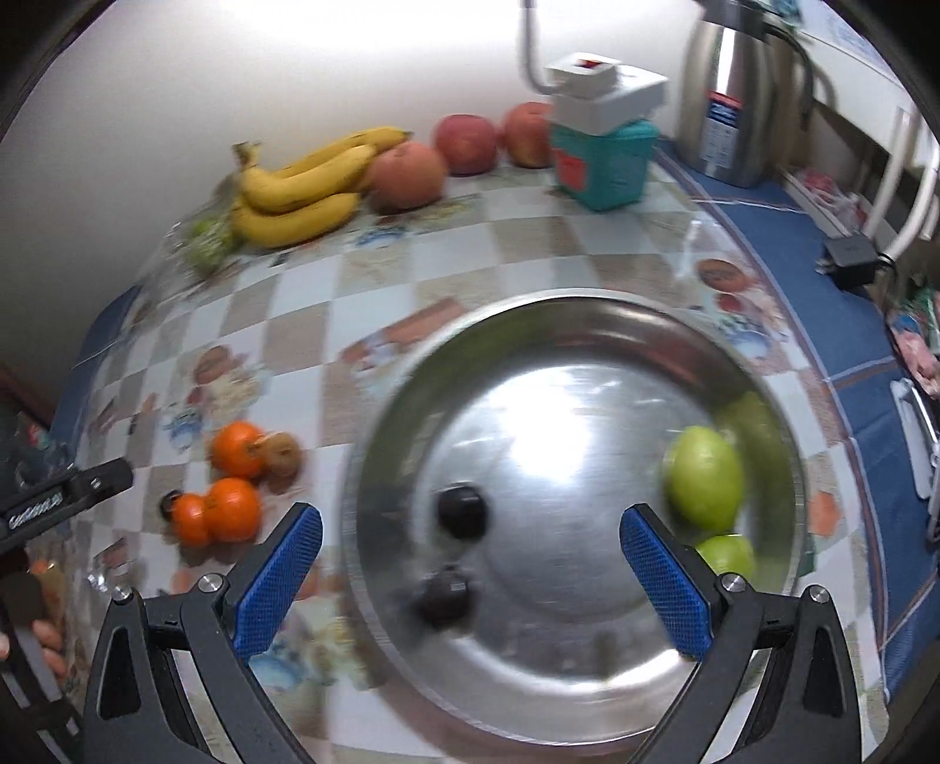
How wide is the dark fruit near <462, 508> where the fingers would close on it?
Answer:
2.3 cm
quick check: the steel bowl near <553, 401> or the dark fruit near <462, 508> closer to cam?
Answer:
The dark fruit
